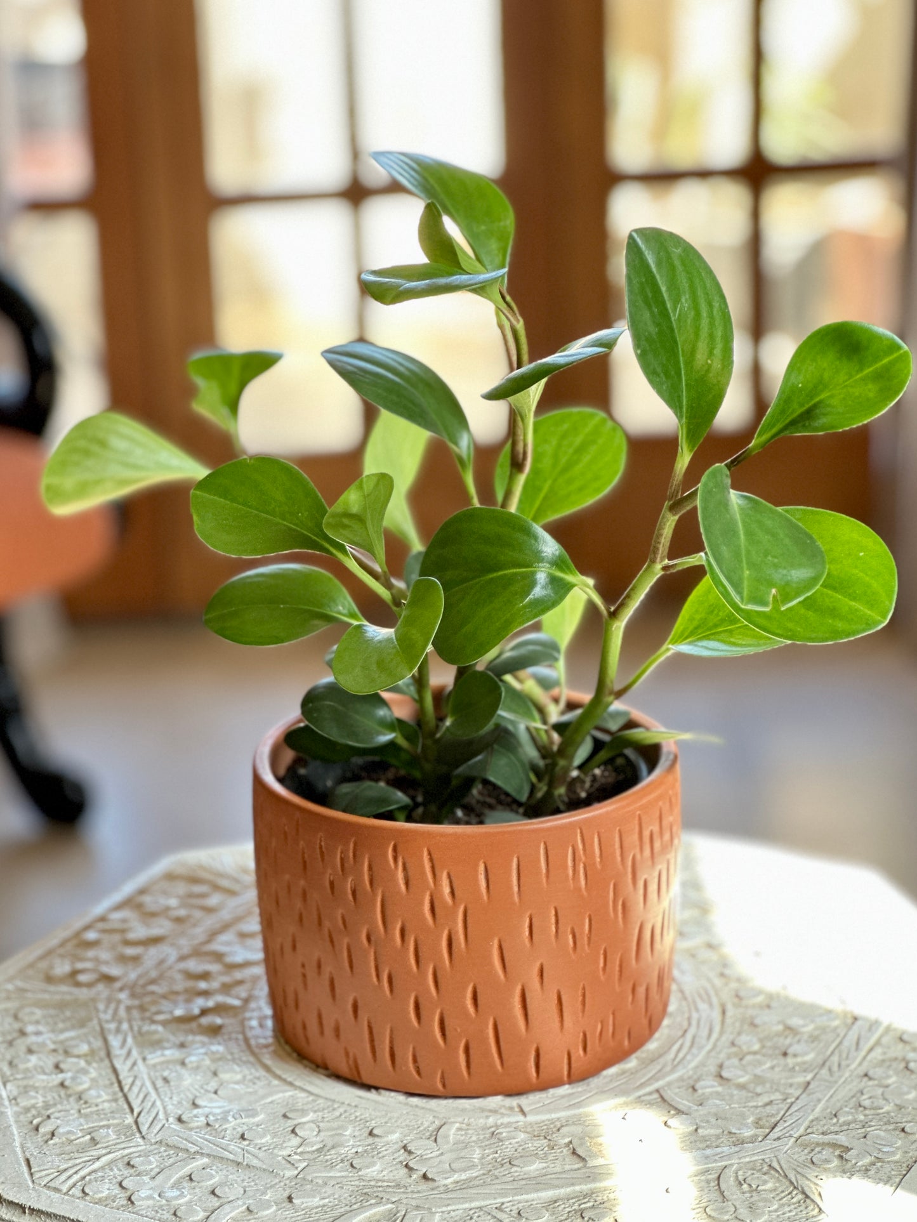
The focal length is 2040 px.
What's the green leaf near x=679, y=329's width, in centimetres? Approximately 3.1 centimetres
Planning a pinch grasp: is the terracotta planter narrower than the 30 centimetres finger gap? Yes
Compute the real length of the green leaf near x=679, y=329. [centimetres] Approximately 6.6 centimetres
